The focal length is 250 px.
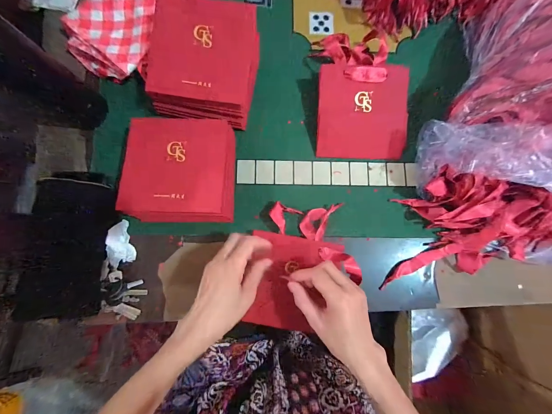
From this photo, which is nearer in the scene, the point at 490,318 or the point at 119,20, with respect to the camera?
the point at 119,20

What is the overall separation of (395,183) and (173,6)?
16.56 inches

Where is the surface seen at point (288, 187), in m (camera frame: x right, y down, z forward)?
(0.020, -0.032, 0.410)

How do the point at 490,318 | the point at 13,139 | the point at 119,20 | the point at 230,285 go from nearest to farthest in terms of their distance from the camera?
the point at 230,285 → the point at 13,139 → the point at 119,20 → the point at 490,318

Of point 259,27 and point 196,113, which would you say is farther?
point 259,27

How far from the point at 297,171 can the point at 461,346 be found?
755 mm

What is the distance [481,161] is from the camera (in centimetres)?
32.6

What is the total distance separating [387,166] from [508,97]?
0.165m

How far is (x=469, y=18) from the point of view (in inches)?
17.30

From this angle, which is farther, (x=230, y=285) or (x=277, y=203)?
(x=277, y=203)

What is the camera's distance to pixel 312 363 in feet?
1.459

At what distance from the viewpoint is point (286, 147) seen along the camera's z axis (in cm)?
41.4

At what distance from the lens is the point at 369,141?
1.358 ft

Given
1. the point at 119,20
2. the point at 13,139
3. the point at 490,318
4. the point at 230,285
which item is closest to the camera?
the point at 230,285

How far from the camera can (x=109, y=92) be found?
1.371ft

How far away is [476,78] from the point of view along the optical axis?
36.1 centimetres

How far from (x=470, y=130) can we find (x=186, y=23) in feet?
1.362

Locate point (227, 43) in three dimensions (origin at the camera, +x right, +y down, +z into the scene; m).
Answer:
(-0.069, -0.234, 0.360)

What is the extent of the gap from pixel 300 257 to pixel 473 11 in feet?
1.697

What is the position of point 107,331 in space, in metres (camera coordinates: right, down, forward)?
(-0.538, 0.399, 0.803)

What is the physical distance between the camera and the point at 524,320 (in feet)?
1.976

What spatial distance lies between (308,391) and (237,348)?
0.134 meters

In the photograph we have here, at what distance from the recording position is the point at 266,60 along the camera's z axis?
1.422ft
